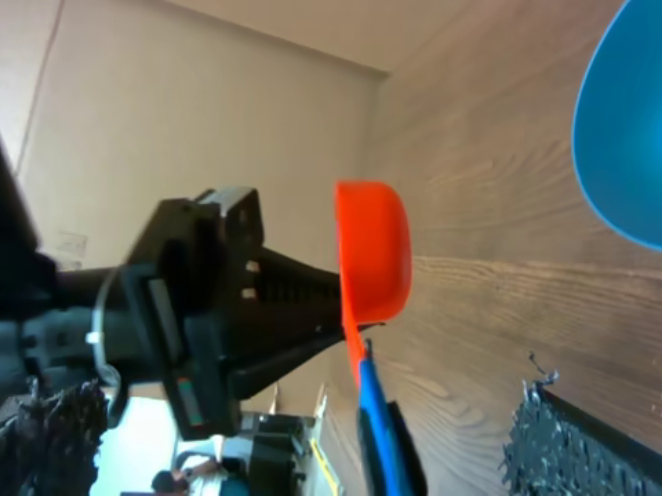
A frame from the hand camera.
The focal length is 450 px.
Query: Check the photo: how much farther is pixel (546, 239) than pixel (628, 393)? Answer in a sentence.
Result: Pixel (546, 239) is 101 millimeters farther back.
Query: How far is pixel (546, 239) from pixel (97, 143)? Tell me briefly.
Result: 808 millimeters
Query: What's the distance from my viewpoint to pixel (35, 214)? Tell me briefly.
Result: 833 millimeters from the camera.
Query: Estimate the camera's range to pixel (28, 102). Tell me briefly.
Result: 823 millimeters from the camera.
